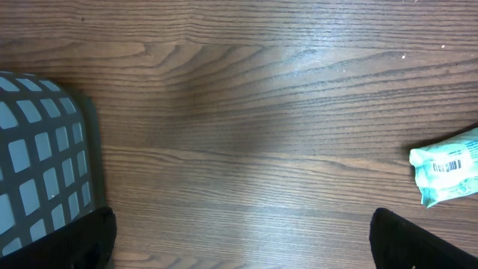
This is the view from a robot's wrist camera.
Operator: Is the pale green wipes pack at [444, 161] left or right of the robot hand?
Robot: right
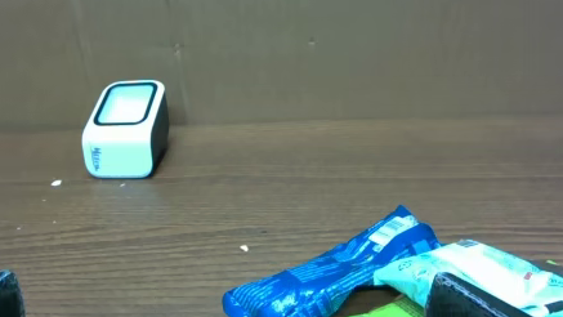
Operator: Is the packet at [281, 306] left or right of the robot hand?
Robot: right
